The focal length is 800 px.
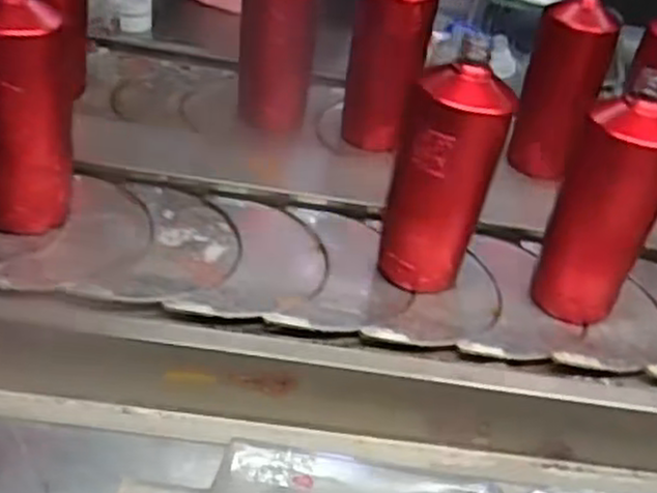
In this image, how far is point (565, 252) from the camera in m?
0.671

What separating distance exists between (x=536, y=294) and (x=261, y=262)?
0.248 metres

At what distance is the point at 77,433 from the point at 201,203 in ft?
0.901

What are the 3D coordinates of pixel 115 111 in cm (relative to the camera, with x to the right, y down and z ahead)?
(-24.9, -15.8, 94.5)

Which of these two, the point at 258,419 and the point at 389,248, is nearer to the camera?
the point at 258,419

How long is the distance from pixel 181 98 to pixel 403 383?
544mm

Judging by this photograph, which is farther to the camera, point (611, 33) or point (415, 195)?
point (611, 33)

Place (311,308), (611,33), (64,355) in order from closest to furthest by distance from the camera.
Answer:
1. (64,355)
2. (311,308)
3. (611,33)

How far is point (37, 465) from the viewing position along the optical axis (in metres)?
0.534

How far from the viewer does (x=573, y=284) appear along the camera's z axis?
0.681 m

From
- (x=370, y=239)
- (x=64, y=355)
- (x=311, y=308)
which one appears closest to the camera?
(x=64, y=355)

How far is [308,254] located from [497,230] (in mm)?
203

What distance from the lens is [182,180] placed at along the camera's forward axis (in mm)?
802

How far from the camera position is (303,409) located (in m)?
0.604

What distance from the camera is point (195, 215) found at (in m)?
0.757

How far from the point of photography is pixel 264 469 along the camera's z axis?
48.7 centimetres

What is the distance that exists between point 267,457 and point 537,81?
56.6cm

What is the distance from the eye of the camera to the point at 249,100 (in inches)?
35.84

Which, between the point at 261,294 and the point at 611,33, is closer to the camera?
the point at 261,294

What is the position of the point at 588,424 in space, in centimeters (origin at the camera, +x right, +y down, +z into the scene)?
(20.2, 13.9, 61.4)

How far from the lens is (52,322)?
58.3 centimetres

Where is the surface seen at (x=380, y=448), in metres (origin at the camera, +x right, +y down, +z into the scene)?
(0.041, 0.157, 0.617)

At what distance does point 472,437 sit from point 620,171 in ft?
0.781
